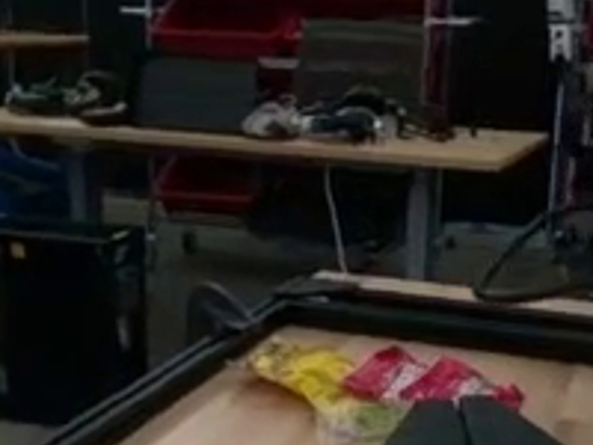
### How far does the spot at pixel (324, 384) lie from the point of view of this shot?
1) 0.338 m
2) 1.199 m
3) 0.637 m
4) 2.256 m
3

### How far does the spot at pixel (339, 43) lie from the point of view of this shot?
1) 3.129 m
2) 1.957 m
1

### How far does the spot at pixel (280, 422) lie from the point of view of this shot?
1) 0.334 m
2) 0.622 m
2

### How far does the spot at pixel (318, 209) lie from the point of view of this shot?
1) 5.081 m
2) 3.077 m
2

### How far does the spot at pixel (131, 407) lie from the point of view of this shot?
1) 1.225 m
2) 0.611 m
2

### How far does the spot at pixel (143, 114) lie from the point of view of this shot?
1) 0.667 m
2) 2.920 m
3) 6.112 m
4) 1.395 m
2

